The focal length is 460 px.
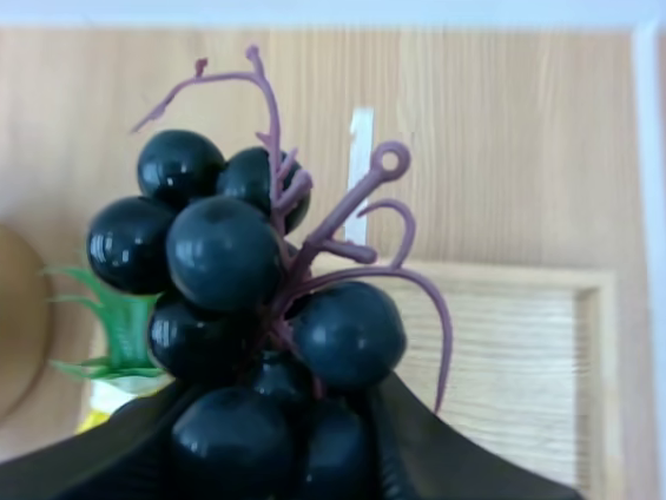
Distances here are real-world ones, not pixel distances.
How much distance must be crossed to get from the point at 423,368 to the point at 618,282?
0.372 feet

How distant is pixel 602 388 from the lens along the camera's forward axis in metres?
0.209

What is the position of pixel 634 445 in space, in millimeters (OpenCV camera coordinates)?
(151, 98, 221)

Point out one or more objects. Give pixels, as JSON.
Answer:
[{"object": "purple stem", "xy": [341, 212]}]

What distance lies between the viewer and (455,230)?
0.824 ft

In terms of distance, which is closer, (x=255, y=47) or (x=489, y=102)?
(x=489, y=102)

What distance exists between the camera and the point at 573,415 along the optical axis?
0.220 metres

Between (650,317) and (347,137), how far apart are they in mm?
191

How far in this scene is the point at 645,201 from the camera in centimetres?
24.1

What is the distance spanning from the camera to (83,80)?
29.9 cm

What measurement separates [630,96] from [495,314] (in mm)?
150

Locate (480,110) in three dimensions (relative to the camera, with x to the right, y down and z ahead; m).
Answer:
(0.086, -0.081, 0.262)

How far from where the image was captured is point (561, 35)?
264 mm

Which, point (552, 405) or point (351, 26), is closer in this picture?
point (552, 405)

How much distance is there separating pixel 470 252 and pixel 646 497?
0.478 ft

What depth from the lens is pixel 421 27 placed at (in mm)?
276

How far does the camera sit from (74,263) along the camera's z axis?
27.7cm

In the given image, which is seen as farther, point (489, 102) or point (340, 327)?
point (489, 102)
